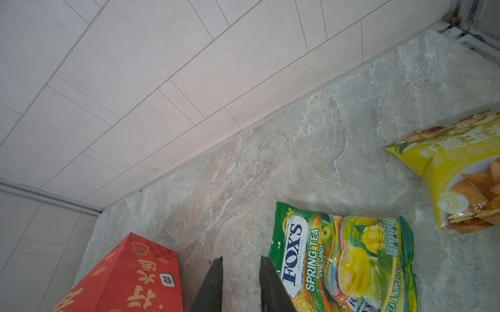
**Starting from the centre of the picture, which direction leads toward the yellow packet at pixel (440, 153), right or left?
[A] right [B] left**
[A]

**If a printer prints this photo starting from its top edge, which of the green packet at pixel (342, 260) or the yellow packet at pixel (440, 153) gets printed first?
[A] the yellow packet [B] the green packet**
[A]

